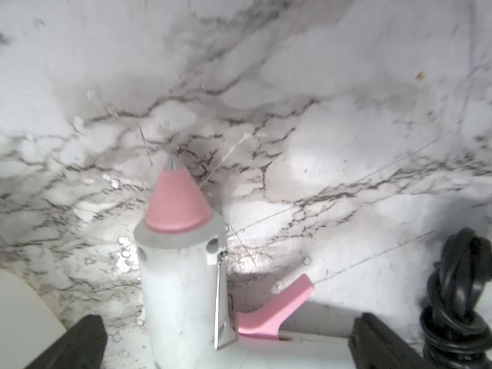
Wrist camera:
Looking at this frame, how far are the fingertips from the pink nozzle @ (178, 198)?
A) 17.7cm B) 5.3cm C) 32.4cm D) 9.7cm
B
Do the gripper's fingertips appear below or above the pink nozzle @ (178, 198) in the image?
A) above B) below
B
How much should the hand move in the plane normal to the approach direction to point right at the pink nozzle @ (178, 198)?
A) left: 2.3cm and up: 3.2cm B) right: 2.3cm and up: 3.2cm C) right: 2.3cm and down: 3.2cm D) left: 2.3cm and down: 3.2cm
A
